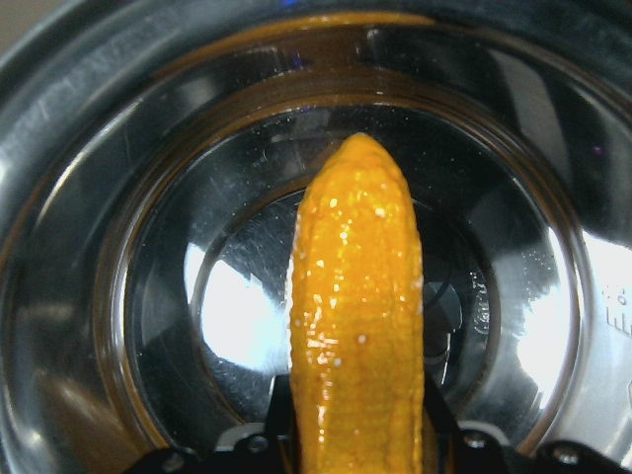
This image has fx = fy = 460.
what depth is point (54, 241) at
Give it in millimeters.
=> 141 millimeters.
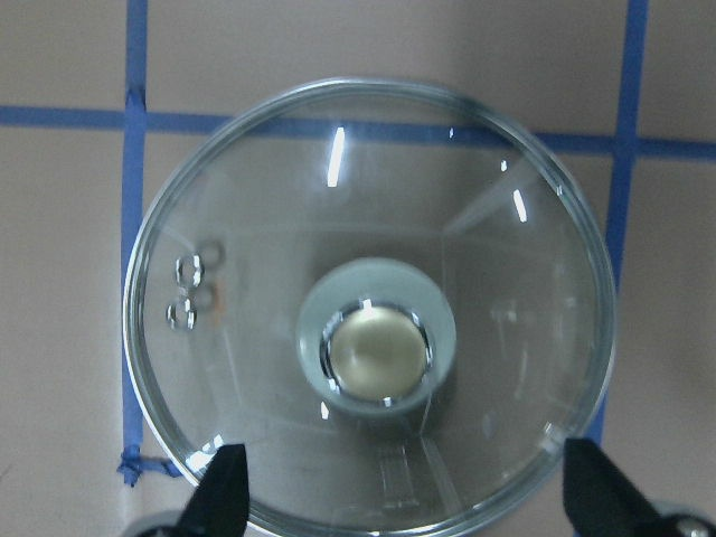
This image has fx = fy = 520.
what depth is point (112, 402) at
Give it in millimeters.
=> 263 millimeters.
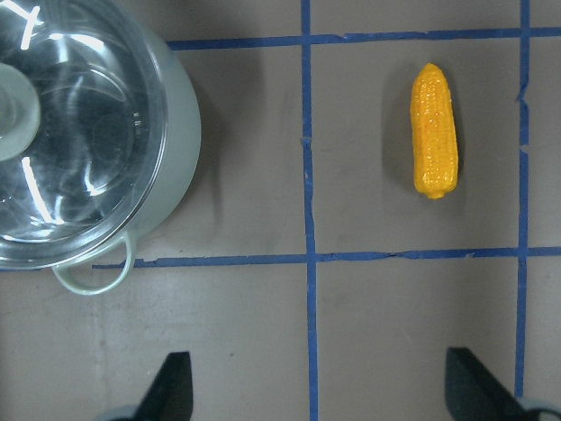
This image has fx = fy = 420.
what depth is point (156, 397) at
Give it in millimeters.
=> 117 millimeters.
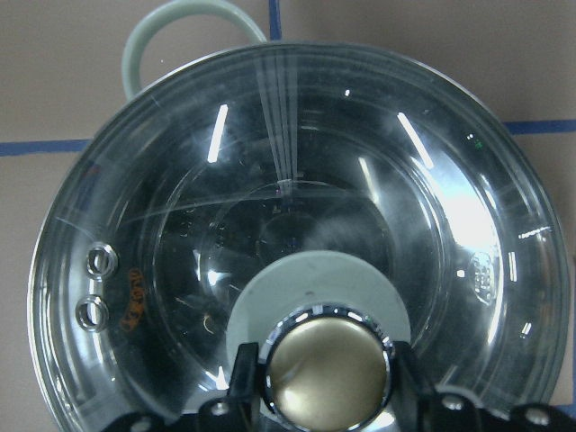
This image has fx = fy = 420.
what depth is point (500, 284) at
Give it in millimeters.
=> 208 millimeters.
